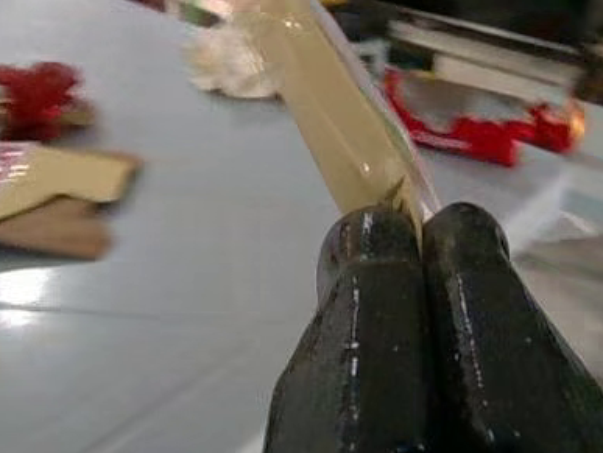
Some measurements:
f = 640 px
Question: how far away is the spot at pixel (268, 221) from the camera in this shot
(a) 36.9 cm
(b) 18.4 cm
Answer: a

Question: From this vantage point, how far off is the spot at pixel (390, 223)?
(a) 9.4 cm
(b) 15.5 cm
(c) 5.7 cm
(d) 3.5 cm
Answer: a

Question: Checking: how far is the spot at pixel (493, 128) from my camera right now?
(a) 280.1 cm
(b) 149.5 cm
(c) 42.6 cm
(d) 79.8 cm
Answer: c

